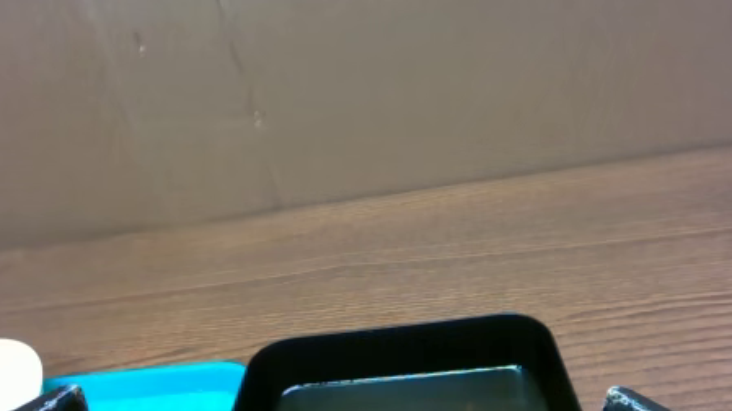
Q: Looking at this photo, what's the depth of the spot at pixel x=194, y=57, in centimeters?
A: 57.6cm
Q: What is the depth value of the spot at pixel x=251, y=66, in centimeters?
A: 57.7cm
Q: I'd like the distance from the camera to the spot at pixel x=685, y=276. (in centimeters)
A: 41.0cm
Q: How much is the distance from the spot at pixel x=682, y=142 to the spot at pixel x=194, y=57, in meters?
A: 0.539m
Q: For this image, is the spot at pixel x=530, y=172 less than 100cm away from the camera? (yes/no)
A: yes
